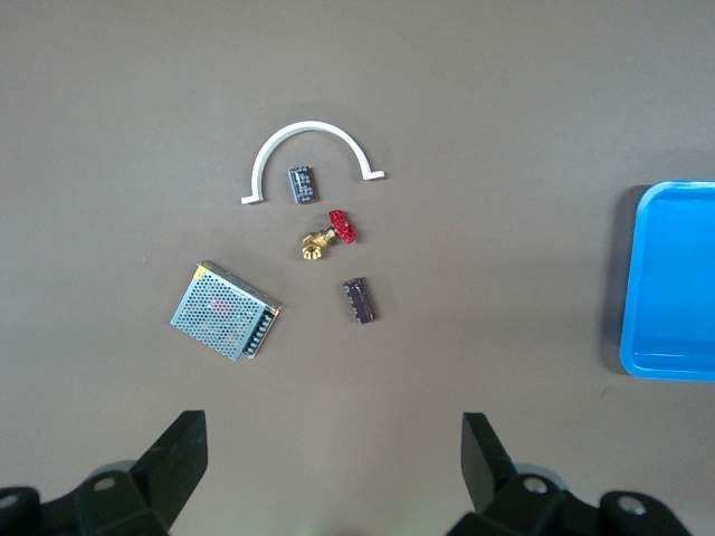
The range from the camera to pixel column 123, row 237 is sixty-four centimetres.
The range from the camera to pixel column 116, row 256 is sixty-five centimetres.
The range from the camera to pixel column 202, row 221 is sixty-three centimetres.
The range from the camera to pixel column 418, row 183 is sixty centimetres.
